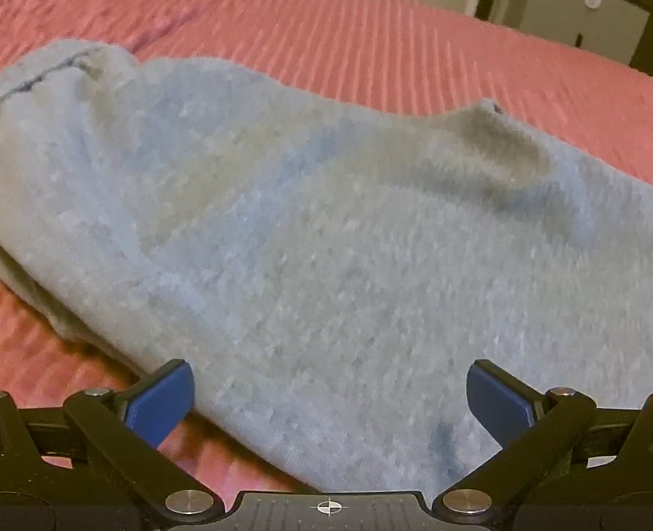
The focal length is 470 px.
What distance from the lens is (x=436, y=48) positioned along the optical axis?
1.423ft

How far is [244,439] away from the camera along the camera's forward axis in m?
0.15

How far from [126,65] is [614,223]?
12.53 inches

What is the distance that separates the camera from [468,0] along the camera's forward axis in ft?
4.59

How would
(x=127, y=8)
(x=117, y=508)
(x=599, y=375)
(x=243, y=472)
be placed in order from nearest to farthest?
(x=117, y=508)
(x=243, y=472)
(x=599, y=375)
(x=127, y=8)

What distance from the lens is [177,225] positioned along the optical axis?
21.1 centimetres

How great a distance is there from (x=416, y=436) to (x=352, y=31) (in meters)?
0.40

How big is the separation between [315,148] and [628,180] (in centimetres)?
21.3

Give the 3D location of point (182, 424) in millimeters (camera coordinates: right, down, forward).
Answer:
(-54, 61, 165)

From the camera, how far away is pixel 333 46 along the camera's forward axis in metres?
0.41

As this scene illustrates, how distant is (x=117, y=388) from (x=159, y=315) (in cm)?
4.2

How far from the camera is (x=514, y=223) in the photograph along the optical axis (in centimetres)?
25.0

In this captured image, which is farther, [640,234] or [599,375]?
[640,234]

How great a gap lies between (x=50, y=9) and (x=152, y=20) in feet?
0.47

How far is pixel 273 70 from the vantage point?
1.218ft

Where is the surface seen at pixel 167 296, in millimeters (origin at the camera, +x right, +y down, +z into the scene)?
(-59, 12, 168)

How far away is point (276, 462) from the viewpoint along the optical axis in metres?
0.15

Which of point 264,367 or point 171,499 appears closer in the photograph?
point 171,499

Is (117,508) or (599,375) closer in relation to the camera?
(117,508)

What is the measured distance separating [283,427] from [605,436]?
0.11 m

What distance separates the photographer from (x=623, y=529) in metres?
0.05

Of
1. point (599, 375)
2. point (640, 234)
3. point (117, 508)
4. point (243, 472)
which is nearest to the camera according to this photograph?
point (117, 508)

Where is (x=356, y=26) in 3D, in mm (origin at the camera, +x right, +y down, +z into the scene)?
(31, -246, 439)
